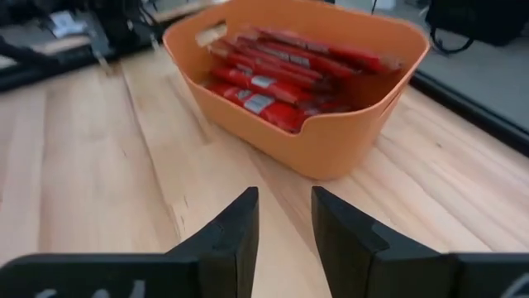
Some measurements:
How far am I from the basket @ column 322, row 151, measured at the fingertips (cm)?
15.0 cm
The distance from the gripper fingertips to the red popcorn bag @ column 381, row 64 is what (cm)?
19.4 cm
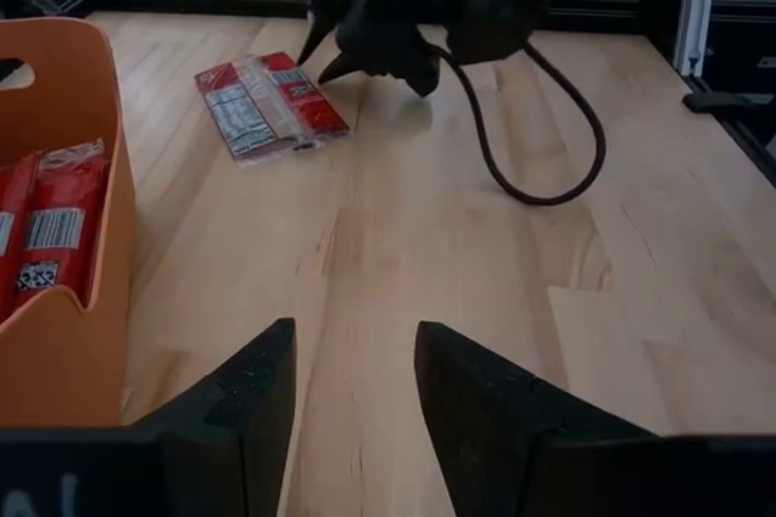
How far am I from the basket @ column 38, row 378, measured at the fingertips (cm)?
12.7 cm
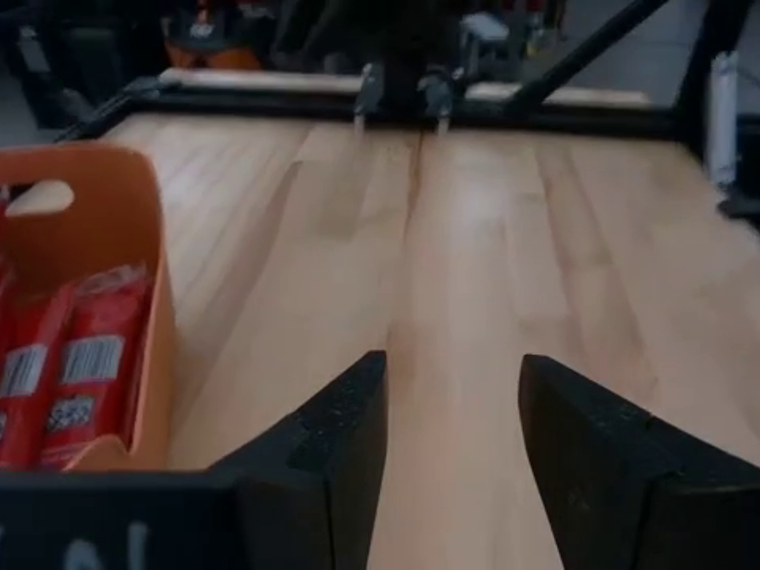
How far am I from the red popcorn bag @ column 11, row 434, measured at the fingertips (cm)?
23.0 cm
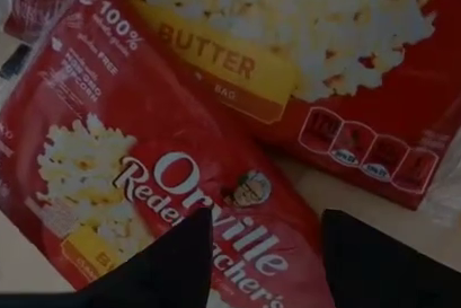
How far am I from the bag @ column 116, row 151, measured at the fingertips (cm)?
5.7 cm
